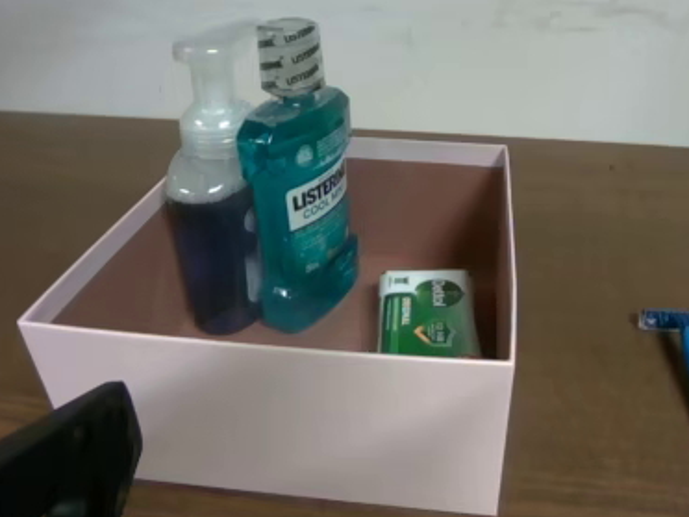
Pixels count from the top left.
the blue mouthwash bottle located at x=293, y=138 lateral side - left
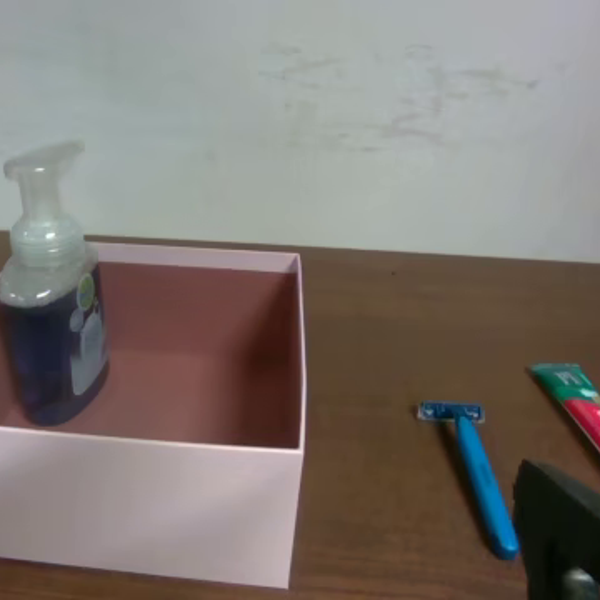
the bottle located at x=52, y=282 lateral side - left
